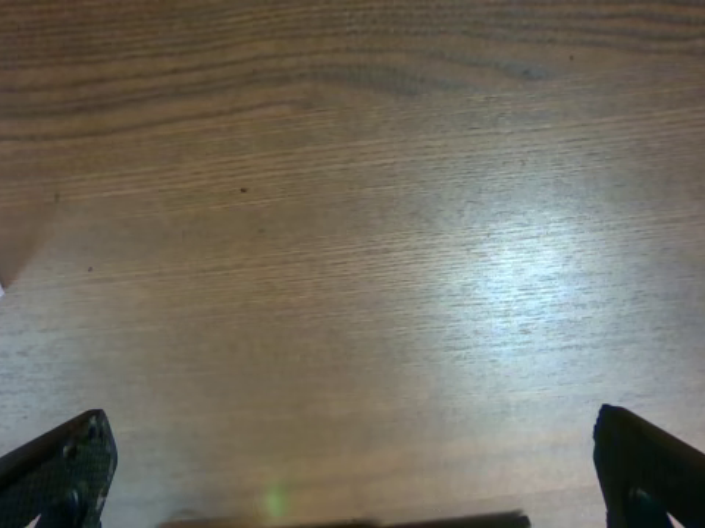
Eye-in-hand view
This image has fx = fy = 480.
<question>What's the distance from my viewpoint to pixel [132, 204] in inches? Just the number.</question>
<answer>8.5</answer>
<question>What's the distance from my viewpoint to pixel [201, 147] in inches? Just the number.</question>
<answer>8.0</answer>
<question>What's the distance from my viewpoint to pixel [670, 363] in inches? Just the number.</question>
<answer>11.2</answer>
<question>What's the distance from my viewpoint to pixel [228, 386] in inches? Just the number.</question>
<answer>10.9</answer>
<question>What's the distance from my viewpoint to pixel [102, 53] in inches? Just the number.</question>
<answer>7.2</answer>
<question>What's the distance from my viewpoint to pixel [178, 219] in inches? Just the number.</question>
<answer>8.7</answer>
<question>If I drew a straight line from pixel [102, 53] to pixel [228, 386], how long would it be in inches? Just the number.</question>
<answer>7.2</answer>
